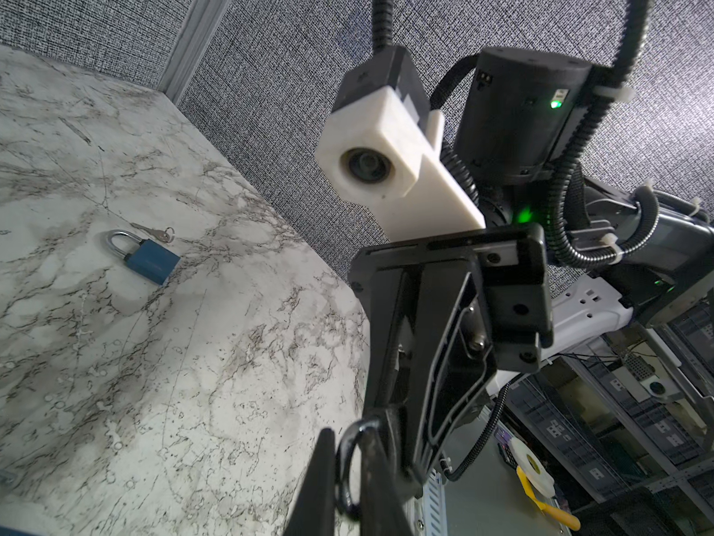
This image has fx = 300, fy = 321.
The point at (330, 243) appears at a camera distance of 73.9cm.
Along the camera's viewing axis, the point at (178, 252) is 37.2cm out.
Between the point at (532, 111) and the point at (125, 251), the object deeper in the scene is the point at (125, 251).
